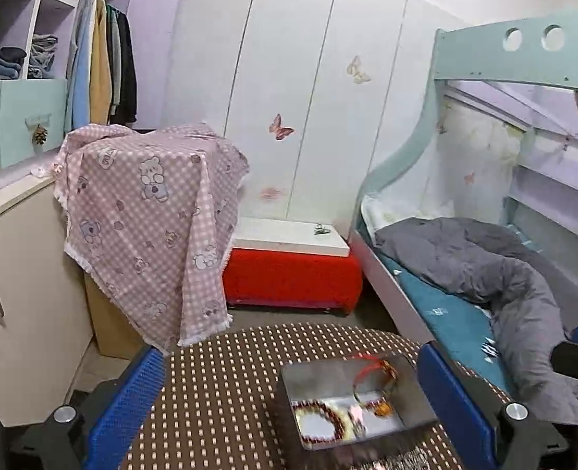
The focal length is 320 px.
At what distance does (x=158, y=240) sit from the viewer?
921 mm

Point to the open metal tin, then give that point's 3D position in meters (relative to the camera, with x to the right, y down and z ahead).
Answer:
(302,448), at (0.010, 0.160, 0.204)

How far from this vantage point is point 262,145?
159.2 cm

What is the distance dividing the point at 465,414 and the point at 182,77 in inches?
65.01

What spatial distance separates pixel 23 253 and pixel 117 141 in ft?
1.60

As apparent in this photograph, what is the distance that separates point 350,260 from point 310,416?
125.8cm

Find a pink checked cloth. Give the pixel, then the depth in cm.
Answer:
(154,227), 90.9 cm

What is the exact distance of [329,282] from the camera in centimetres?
154.8

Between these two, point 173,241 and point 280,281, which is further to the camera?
point 280,281

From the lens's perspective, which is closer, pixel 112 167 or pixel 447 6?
pixel 112 167

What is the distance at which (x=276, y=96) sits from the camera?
1502 millimetres

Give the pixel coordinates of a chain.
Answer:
[408, 463]

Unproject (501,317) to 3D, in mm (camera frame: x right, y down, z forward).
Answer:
(775, 287, 961)

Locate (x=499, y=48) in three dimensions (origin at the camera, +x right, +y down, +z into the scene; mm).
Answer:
(884, -813, 980)

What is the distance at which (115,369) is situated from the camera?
1053 mm

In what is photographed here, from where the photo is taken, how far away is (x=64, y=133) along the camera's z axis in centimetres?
86.2

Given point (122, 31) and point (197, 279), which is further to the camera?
point (122, 31)

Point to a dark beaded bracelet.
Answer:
(320, 417)

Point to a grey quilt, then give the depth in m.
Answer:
(497, 274), 1.045 m

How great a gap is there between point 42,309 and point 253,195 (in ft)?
3.89

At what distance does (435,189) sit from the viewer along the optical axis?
1804 mm

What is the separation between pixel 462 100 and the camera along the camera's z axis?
1.58m
